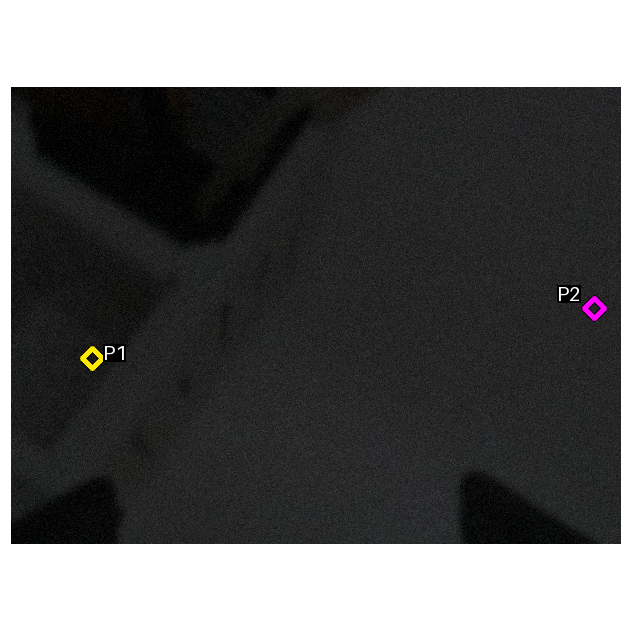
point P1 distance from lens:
0.35 m
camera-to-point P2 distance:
0.43 m
